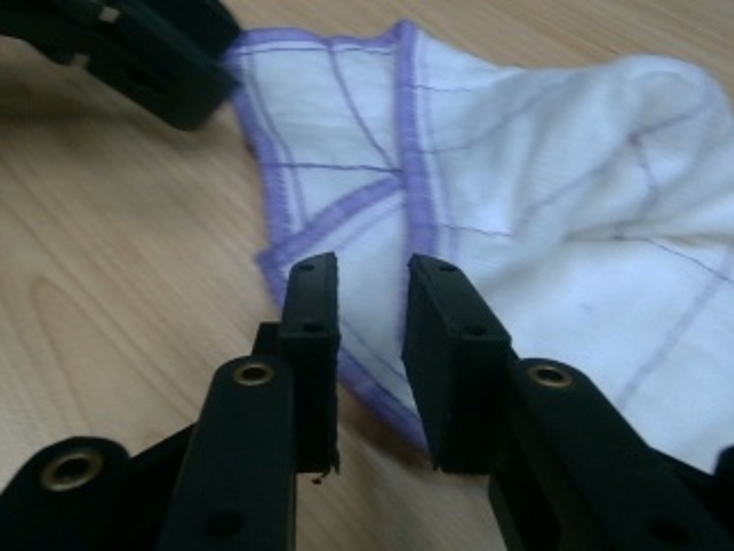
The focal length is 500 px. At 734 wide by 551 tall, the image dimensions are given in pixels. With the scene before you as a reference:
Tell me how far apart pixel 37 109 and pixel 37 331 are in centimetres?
9.7

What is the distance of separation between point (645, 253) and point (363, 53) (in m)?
0.142

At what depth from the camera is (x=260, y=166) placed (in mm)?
170

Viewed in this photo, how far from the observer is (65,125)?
0.173m

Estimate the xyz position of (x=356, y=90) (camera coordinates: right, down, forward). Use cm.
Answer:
(-0.5, -7.5, 20.3)

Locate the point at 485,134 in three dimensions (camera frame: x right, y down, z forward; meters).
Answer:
(0.041, -0.049, 0.178)

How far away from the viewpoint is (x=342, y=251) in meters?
0.147

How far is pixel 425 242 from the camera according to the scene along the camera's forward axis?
0.148 m

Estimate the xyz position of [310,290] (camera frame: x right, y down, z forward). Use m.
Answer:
(-0.010, 0.003, 0.088)

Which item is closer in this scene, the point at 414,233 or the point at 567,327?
the point at 567,327

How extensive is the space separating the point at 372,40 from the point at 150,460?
217 millimetres

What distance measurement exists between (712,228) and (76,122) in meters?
0.212

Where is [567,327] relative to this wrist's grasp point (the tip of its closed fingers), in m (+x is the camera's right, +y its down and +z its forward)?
(0.050, 0.006, 0.014)

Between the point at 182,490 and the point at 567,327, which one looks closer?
the point at 182,490

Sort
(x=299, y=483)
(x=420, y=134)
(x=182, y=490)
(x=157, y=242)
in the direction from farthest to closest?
(x=420, y=134) → (x=157, y=242) → (x=299, y=483) → (x=182, y=490)

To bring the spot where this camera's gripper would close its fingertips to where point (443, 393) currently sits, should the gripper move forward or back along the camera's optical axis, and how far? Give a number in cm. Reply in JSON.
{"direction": "back", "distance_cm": 3.4}

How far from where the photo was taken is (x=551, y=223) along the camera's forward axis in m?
0.150

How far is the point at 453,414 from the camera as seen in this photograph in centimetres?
7.8

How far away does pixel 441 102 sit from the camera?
0.644 feet

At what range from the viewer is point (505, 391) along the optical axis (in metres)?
0.074

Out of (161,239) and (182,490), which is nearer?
(182,490)

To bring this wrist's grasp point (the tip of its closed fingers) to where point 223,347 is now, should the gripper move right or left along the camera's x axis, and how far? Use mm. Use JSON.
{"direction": "left", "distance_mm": 39}

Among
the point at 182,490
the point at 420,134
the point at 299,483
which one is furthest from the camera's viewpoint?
the point at 420,134

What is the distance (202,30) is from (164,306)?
96 mm

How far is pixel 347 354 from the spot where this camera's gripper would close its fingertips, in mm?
13

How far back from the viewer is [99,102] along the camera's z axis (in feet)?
0.599
